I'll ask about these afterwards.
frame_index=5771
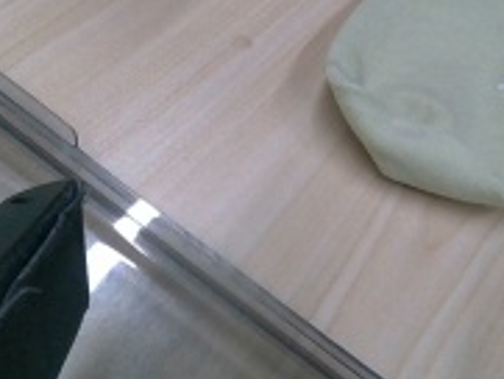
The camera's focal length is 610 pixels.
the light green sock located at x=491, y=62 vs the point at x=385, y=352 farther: The light green sock located at x=491, y=62.
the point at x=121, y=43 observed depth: 175 mm.
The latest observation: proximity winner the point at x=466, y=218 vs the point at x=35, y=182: The point at x=35, y=182.
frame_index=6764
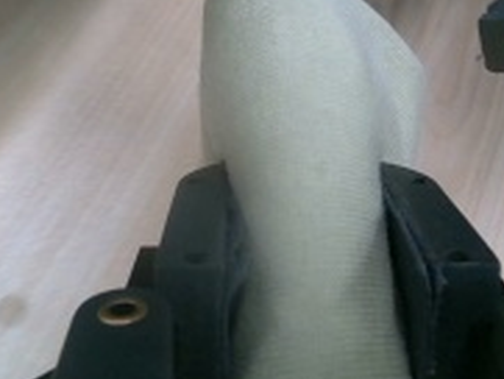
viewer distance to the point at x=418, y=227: 82 mm.
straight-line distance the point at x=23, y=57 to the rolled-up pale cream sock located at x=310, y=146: 89 mm.
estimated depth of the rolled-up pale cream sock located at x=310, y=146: 91 mm.
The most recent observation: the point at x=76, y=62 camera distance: 151 mm.
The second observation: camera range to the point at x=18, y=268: 125 mm.
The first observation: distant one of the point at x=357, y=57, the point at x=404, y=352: The point at x=357, y=57.
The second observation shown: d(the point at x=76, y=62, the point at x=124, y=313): 98 mm.
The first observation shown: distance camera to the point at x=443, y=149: 172 mm.
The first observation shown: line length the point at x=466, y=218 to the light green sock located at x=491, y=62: 67 mm.
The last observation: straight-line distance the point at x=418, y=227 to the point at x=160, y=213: 74 mm.
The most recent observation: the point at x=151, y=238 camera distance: 138 mm.
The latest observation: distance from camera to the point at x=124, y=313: 69 mm.
